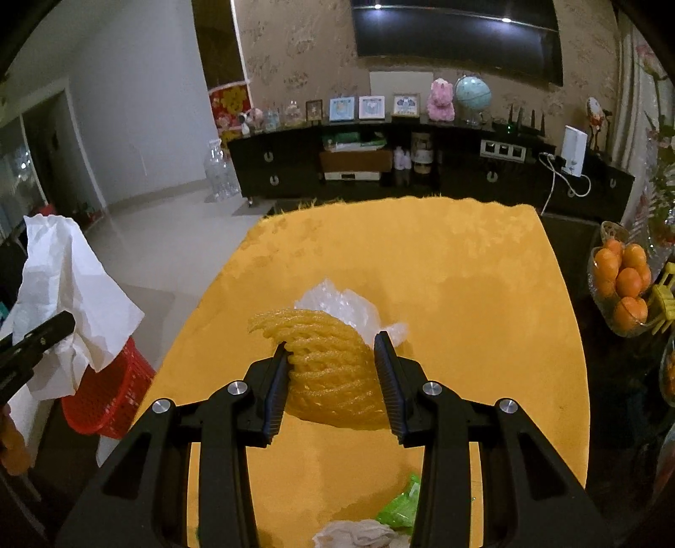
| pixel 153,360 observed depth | 72.8 cm |
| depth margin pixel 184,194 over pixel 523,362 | 174.3 cm |
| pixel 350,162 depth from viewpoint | 120.7 cm |
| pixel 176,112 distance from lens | 149.2 cm |
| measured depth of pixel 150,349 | 76.9 cm |
